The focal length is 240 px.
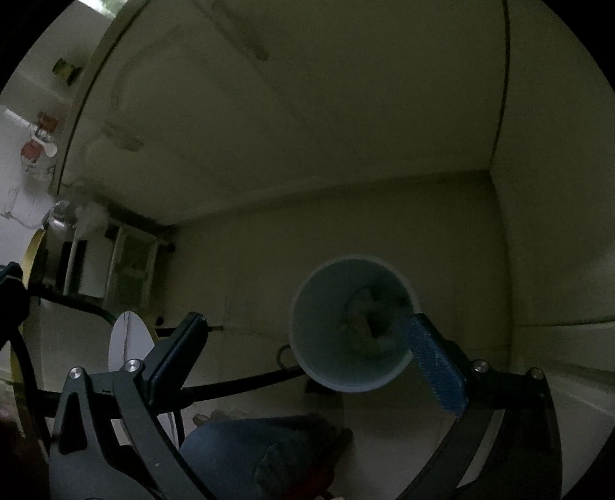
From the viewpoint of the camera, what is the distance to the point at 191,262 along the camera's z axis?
3.190 ft

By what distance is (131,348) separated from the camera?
391 mm

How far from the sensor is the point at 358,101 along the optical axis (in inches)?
15.09

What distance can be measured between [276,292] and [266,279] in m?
0.064

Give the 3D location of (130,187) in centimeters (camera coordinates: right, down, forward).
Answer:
(-65.4, -22.7, 69.3)

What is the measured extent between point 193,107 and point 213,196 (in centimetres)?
40.5

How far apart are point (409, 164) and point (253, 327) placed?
0.668 m

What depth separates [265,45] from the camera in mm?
273

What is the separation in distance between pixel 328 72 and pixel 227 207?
2.093ft

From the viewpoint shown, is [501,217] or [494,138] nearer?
[494,138]

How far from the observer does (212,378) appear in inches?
29.31

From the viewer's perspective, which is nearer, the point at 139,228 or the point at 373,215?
the point at 373,215

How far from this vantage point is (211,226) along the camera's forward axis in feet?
3.153

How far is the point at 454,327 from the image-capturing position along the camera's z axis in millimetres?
463

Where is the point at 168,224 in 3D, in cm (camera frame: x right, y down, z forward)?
(-67.3, -11.7, 103.6)

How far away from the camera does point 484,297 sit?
0.448 metres

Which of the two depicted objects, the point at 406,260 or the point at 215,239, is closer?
the point at 406,260
